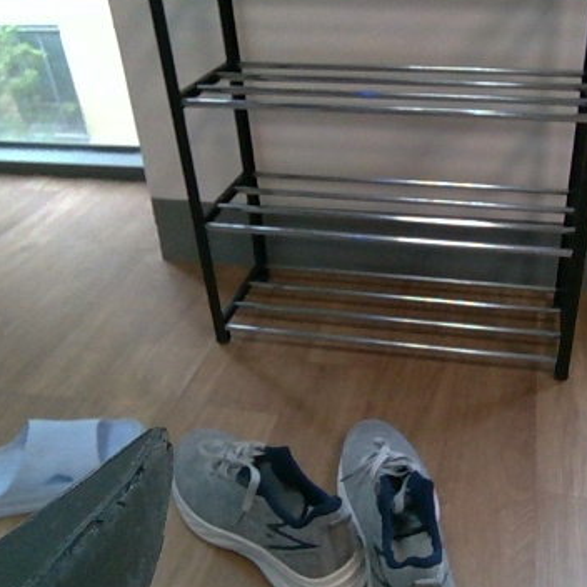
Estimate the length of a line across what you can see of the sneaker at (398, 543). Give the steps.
Physical size ≈ 7.1 cm
Opposite edges: (365, 550), (438, 535)
Apparent size = √((438 − 365)² + (550 − 535)²) = 75 px
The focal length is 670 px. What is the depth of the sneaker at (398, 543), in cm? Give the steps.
Depth = focal length × physical size / apparent size = 670 × 7.1 / 75 = 63.4 cm
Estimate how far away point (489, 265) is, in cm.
109.7
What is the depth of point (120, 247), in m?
1.25
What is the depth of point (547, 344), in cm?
98.5
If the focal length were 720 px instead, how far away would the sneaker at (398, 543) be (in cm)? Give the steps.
Depth = focal length × physical size / apparent size = 720 × 7.1 / 75 = 68.2 cm
